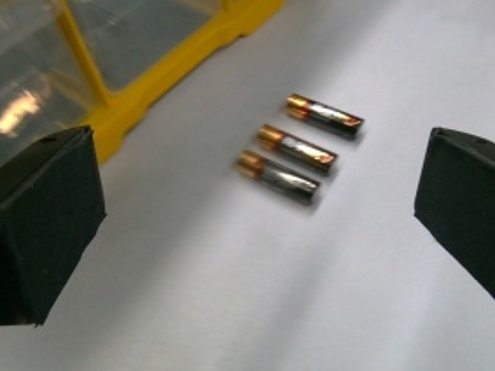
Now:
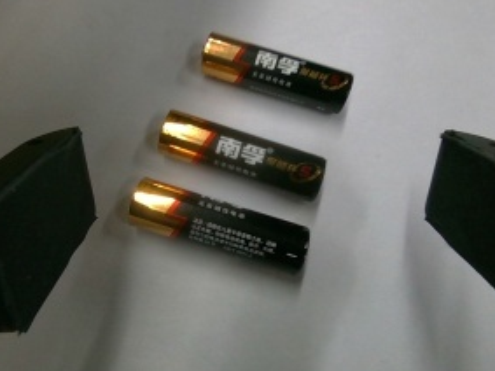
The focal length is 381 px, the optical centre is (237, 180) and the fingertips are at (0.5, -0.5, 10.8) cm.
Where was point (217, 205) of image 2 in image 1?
[277, 164]
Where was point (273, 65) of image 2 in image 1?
[320, 110]
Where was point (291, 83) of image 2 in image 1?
[329, 120]
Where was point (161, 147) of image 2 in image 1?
[258, 141]
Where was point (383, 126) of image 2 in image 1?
[382, 151]
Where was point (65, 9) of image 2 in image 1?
[225, 79]
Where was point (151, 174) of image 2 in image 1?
[249, 149]
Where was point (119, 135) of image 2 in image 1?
[238, 137]
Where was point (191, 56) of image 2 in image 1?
[282, 105]
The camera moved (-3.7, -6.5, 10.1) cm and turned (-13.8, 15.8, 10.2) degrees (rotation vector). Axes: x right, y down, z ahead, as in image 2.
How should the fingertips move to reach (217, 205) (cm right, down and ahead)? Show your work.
Match in image 1: (277, 164)
Lens distortion: small
Corrected for the turn = (277, 164) rotated by (13.8, -15.8, -10.2) degrees = (158, 71)
Shift in y = 71 − 205 = -134 px
Pixels from centre = 71 − 180 = -109 px
Depth = (focal length × move down − pixels from centre × move ahead) ÷ shift = (381 × (-6.5) − (-109) × 10.1) ÷ (-134) = (-2476.5 − (-1100.9)) ÷ (-134) = -1375.6 ÷ (-134) = 10.3 cm
Right of the camera = (x − centre x) × depth ÷ focal length = (217 − 237) × 10.3 ÷ 381 = -0.5 cm
Down from the camera = (y − centre y) × depth ÷ focal length = (205 − 180) × 10.3 ÷ 381 = 0.7 cm
From the fingertips = (right, down, depth) − fingertips = (-0.5, 0.7, 10.3) − (0.5, -0.5, 10.8) = (-1.0, 1.2, -0.5) cm
If I closed now, would that point be between the fingertips? yes
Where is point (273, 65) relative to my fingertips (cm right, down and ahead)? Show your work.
Match in image 1: (320, 110)
Lens distortion: small
Corrected for the turn = (320, 110) rotated by (13.8, -15.8, -10.2) degrees = (193, 6)
Shift in x = 193 − 273 = -80 px
Pixels from centre = 193 − 237 = -44 px
Depth = (focal length × move right − pixels from centre × move ahead) ÷ shift = (381 × (-3.7) − (-44) × 10.1) ÷ (-80) = (-1409.7 − (-444.4)) ÷ (-80) = -965.3 ÷ (-80) = 12.1 cm
Right of the camera = (x − centre x) × depth ÷ focal length = (273 − 237) × 12.1 ÷ 381 = 1.1 cm
Down from the camera = (y − centre y) × depth ÷ focal length = (65 − 180) × 12.1 ÷ 381 = -3.7 cm
From the fingertips = (right, down, depth) − fingertips = (1.1, -3.7, 12.1) − (0.5, -0.5, 10.8) = (0.6, -3.2, 1.3) cm
If I closed now, would that point be between the fingertips? no
